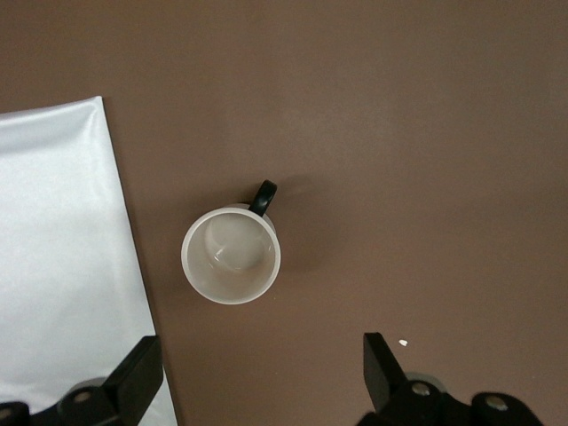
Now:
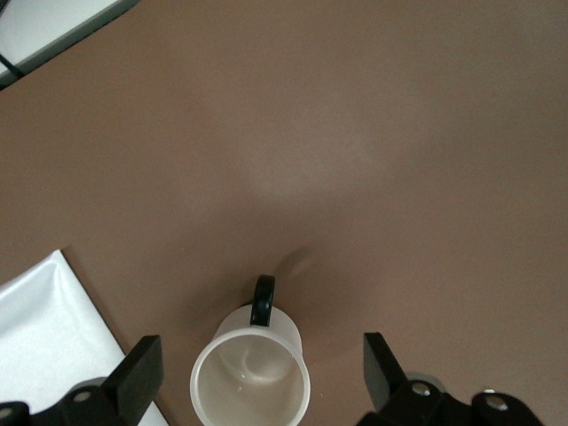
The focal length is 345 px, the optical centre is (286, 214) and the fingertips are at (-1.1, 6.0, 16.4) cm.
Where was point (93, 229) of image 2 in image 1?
[137, 91]
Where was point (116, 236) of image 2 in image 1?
[154, 105]
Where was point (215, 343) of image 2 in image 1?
[214, 213]
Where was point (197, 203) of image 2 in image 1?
[232, 104]
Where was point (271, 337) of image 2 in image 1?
[262, 224]
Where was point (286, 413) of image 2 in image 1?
[248, 289]
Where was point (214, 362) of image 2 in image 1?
[203, 235]
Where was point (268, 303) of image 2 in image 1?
[266, 202]
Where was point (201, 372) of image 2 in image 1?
[194, 235]
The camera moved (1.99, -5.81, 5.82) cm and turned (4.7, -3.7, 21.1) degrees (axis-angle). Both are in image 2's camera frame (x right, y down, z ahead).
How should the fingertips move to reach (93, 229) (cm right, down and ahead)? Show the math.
In image 1: (137, 91)
Lens distortion: small
Without the rotation = (137, 91) rotated by (-4.7, 3.7, -21.1) degrees = (137, 179)
Disparity in y = 179 - 229 = -50 px
Pixels from centre = 179 - 214 = -35 px
Depth = (focal length × move down - pixels from centre × move ahead) / disparity = (345 × (-5.81) - (-35) × 5.82) / (-50) = (-2004.45 - (-203.7)) / (-50) = -1800.75 / (-50) = 36.0 cm
Right of the camera ≈ -20.3 cm
Down from the camera ≈ 1.6 cm
From the fingertips = (right, down, depth) - fingertips = (-20.3, 1.6, 36.0) - (-1.1, 6.0, 16.4) = (-19.2, -4.4, 19.6) cm
Between the fingers? no
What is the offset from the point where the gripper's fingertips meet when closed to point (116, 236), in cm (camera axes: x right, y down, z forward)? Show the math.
In image 1: (154, 105)
Lens distortion: small
Without the rotation = (154, 105) rotated by (-4.7, 3.7, -21.1) degrees = (157, 185)
Disparity in y = 185 - 236 = -51 px
Pixels from centre = 185 - 214 = -29 px
Depth = (focal length × move down - pixels from centre × move ahead) / disparity = (345 × (-5.81) - (-29) × 5.82) / (-51) = (-2004.45 - (-168.78)) / (-51) = -1835.67 / (-51) = 36.0 cm
Right of the camera = (x - centre x) × depth / focal length = (116 - 286) × 36.0 / 345 = -17.7 cm
Down from the camera = (y - centre y) × depth / focal length = (236 - 214) × 36.0 / 345 = 2.3 cm
From the fingertips = (right, down, depth) - fingertips = (-17.7, 2.3, 36.0) - (-1.1, 6.0, 16.4) = (-16.6, -3.7, 19.6) cm
Between the fingers? no
